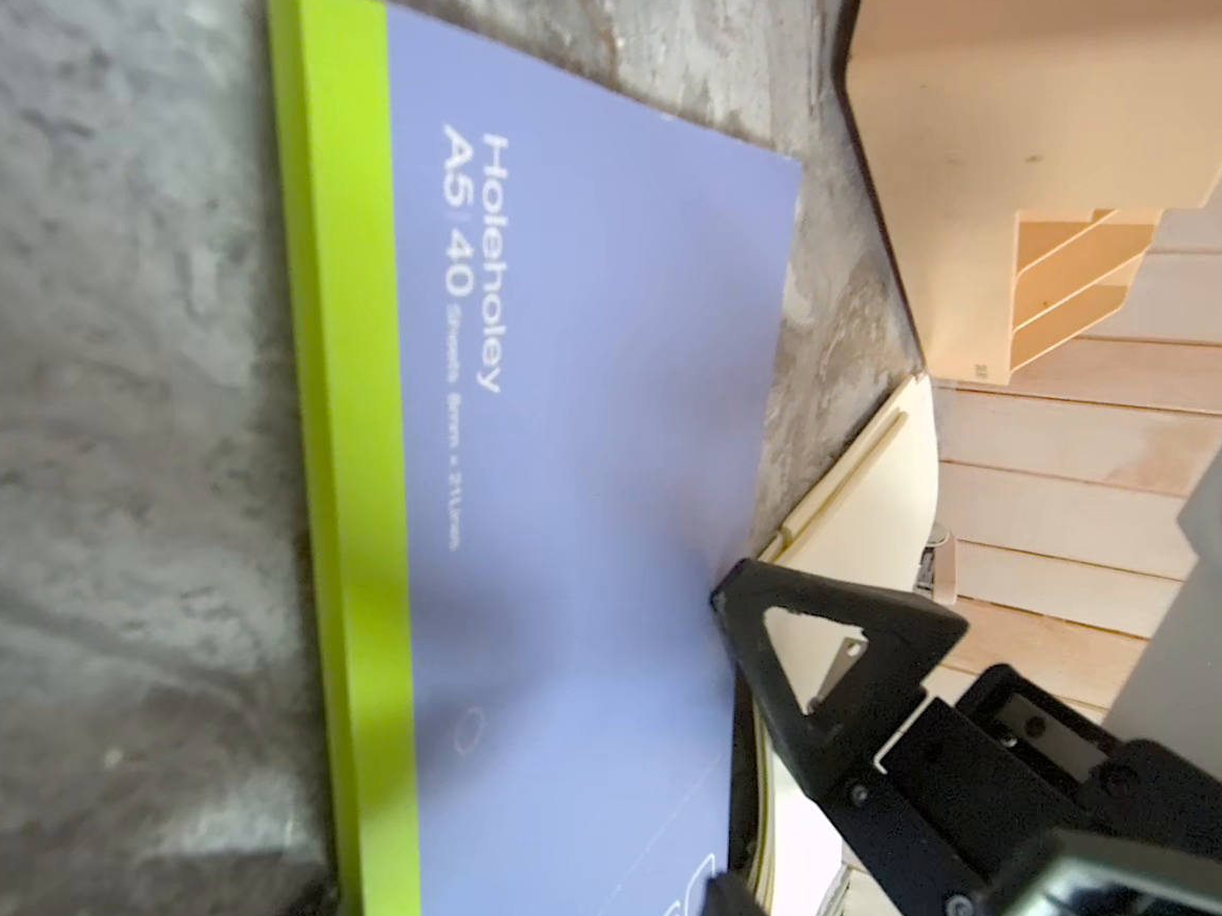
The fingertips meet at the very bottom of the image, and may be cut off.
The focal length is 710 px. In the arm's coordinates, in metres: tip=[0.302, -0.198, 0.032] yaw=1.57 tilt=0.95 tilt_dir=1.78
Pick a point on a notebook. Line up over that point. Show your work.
Notebook: pixel (570, 516)
Spot straight below the gripper: (424, 845)
Gap right in the picture ≈ 0.037 m
Gap up in the picture ≈ 0.039 m
Picture right, in the arm's axes = (cos(yaw), sin(yaw)) = (cos(1.57), sin(1.57)) = (0.001, 1.000)
Picture up, in the arm's axes = (-sin(yaw), cos(yaw)) = (-1.000, 0.001)
Move = gap right × picture right + gap up × picture up = 0.037 × (0.001, 1.000) + 0.039 × (-1.000, 0.001) = (-0.039, 0.037) m
Target = tip + move = (0.302, -0.198) + (-0.039, 0.037) = (0.263, -0.161) m
Length of the move = √((-0.039)² + 0.037²) = 0.054 m
Lined up to begin with (within 0.02 m)? 0.054 ≥ 0.02, so no
